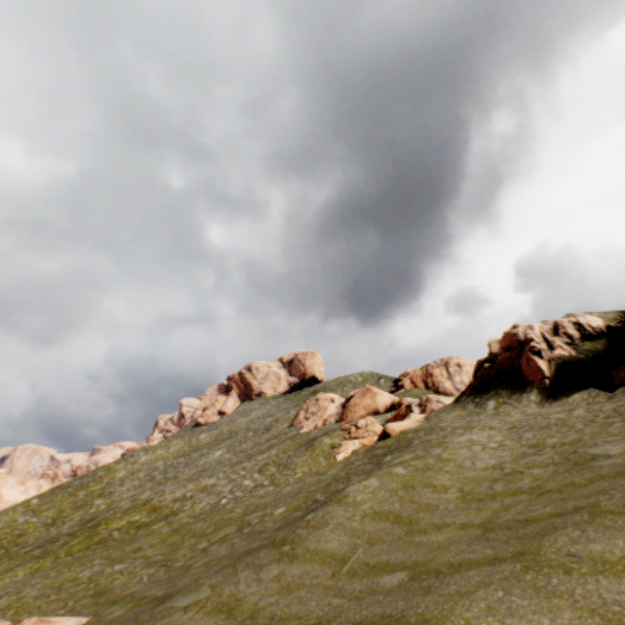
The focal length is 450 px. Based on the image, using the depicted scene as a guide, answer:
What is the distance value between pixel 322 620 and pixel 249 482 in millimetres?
43247

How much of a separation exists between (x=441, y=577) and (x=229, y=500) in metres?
39.2

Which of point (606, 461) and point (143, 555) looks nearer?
point (606, 461)

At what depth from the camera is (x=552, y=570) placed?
760 centimetres

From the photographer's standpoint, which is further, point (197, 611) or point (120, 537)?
point (120, 537)

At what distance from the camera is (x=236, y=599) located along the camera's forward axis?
40.1 feet

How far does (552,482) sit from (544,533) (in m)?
5.81

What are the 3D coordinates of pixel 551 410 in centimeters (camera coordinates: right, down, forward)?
(1482, 620, 2685)

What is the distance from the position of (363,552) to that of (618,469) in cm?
828

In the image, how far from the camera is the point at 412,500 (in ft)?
55.7

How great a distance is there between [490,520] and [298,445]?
48.9 m

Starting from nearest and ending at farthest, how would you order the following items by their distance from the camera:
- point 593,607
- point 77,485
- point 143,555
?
point 593,607, point 143,555, point 77,485

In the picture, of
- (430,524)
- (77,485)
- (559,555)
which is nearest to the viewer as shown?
(559,555)

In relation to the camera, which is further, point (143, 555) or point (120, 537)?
point (120, 537)

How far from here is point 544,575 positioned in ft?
24.6

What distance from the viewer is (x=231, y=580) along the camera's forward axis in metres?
13.7

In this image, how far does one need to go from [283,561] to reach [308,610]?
419 cm

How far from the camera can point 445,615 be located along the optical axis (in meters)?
6.96

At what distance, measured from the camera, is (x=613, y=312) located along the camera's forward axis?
35207 millimetres

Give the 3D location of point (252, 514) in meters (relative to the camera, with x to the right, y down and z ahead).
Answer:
(-4.04, 13.88, 30.20)

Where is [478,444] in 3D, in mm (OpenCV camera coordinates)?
(8984, 7226, 23529)

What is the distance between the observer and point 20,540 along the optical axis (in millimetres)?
59595

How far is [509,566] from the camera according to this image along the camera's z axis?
27.0ft
